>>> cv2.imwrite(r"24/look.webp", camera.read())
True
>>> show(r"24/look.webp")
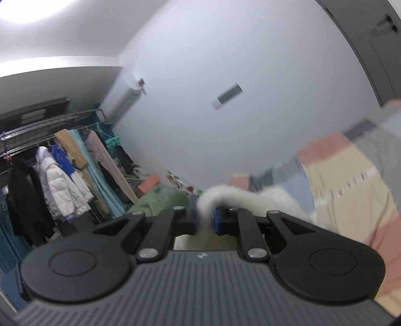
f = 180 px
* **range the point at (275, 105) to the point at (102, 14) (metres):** 2.08
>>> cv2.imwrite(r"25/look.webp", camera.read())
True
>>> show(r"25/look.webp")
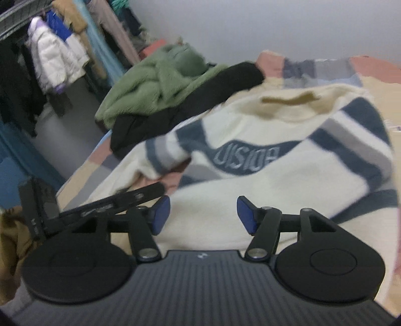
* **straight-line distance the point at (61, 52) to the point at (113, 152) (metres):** 1.00
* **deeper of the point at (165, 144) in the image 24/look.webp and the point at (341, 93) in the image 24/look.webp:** point at (165, 144) in the image 24/look.webp
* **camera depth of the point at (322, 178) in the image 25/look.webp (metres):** 0.25
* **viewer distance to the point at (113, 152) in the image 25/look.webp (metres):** 0.64
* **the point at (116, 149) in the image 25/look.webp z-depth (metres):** 0.63
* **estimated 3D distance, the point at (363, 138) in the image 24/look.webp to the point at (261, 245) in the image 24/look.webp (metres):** 0.74
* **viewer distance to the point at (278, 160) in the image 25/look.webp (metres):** 0.32
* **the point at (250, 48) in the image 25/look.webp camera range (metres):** 1.58
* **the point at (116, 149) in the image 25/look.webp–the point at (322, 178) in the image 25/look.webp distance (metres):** 0.64
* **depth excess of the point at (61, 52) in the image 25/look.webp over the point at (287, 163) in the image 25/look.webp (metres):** 0.57
